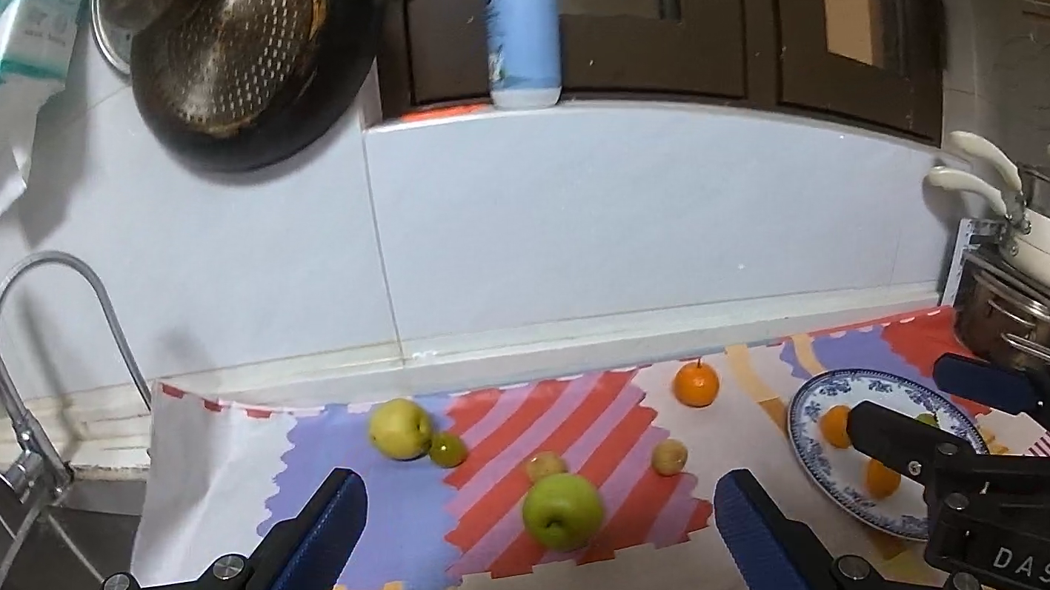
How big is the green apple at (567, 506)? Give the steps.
Real size: about 4.8 cm
Edges: (535, 542), (590, 483)
Apparent size = sqrt((590 - 535)^2 + (542 - 483)^2) = 81 px
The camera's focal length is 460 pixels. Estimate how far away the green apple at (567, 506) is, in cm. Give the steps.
Distance from the camera = focal length * real size / apparent size = 460 * 4.8 / 81 = 27.3 cm
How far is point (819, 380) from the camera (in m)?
0.380
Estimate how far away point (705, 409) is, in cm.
38.0
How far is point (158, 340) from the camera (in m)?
0.343
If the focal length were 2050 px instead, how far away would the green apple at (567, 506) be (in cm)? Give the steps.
Distance from the camera = focal length * real size / apparent size = 2050 * 4.8 / 81 = 121.5 cm
